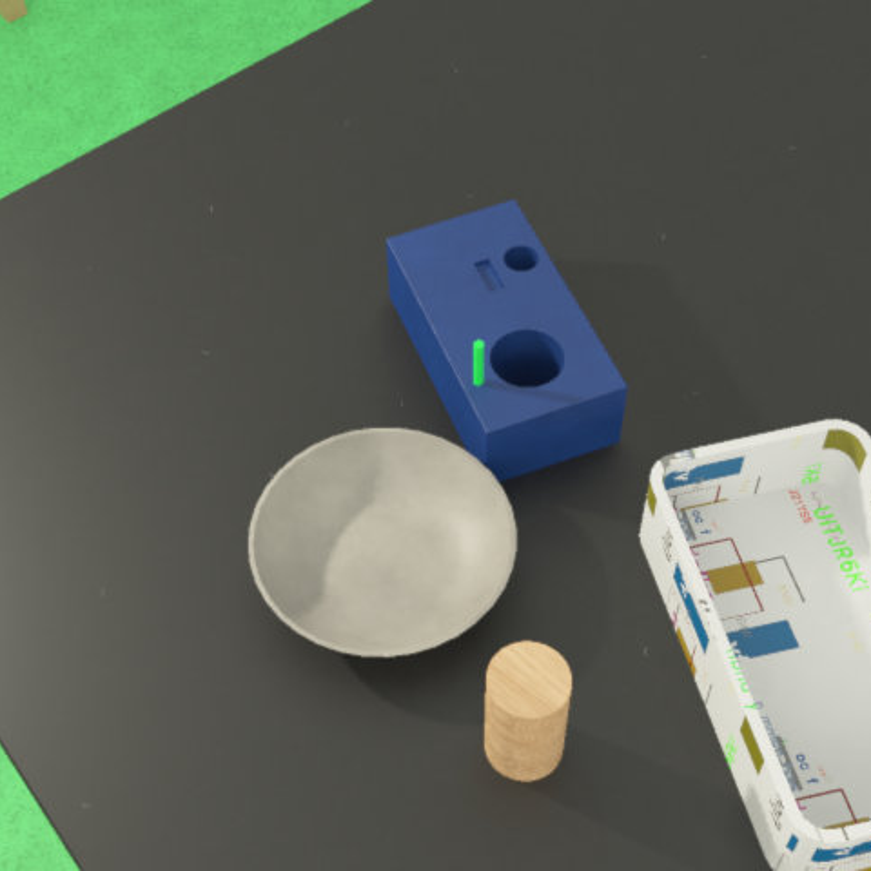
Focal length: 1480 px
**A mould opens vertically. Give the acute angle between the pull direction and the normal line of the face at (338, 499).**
Approximately 31 deg

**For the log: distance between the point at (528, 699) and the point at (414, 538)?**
Approximately 178 millimeters

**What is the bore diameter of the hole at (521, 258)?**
Approximately 23 millimeters

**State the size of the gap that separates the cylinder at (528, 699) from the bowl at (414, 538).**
Approximately 41 millimeters

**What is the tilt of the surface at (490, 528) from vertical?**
Approximately 44 deg

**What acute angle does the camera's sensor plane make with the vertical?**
Approximately 54 deg

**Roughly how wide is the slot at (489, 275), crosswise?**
Approximately 11 millimeters

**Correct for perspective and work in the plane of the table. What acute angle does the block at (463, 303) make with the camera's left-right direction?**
Approximately 68 deg

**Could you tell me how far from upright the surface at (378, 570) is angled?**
Approximately 90 deg

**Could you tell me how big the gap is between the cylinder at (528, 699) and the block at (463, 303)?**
Approximately 155 millimeters

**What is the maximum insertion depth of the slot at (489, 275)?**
Approximately 4 millimeters

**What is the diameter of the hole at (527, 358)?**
Approximately 47 millimeters

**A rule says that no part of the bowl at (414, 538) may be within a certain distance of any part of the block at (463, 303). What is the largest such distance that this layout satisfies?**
Approximately 6 millimeters

